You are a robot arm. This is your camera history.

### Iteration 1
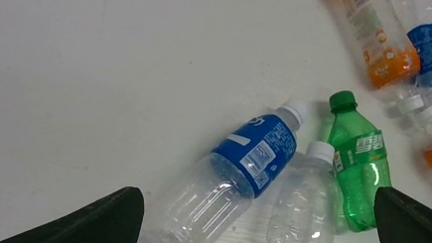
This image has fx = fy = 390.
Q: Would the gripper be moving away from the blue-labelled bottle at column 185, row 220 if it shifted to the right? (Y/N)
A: Y
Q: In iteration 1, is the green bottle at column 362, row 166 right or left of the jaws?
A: right
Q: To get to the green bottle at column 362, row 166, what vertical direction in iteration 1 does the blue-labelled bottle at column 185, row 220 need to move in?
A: up

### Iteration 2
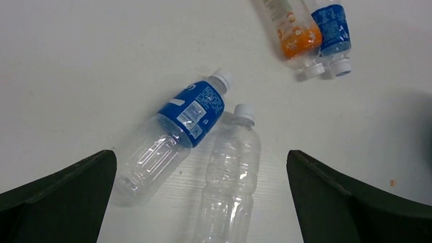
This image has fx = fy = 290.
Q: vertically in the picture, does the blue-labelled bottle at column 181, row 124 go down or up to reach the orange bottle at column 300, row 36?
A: up
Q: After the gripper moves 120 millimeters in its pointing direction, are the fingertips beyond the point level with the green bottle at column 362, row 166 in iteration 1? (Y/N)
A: N
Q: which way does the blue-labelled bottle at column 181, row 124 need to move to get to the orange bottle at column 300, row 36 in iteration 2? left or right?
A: right
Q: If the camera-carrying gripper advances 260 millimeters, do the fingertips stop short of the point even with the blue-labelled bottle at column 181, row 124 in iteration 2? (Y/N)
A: N
